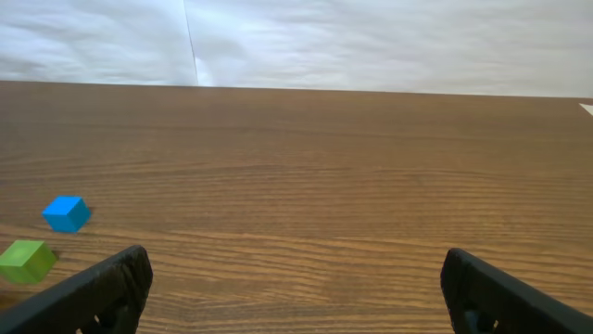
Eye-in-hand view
Query: With respect to the smaller green cube located at (28, 260), does a leftward slide of the gripper in the camera image move it away from it or toward it?
Result: toward it
Query: After spinning the image half a turn, is the blue cube located at (67, 213) on the right-hand side?
Result: yes
Query: Would the blue cube located at (67, 213) be right of centre in a horizontally flipped copy of this image?
Result: yes
Query: In the camera's view, would moving the gripper a little to the right bring it sideways nearer to the smaller green cube located at (28, 260)?
Result: no
